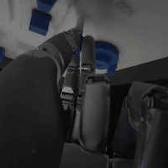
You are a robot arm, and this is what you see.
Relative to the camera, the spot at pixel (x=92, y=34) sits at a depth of 155 mm.
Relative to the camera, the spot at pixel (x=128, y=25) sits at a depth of 128 mm.
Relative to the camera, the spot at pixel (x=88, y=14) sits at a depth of 121 mm.
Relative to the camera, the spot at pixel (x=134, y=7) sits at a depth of 104 mm.
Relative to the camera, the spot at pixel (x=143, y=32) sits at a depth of 133 mm.
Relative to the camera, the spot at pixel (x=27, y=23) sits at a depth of 131 mm.
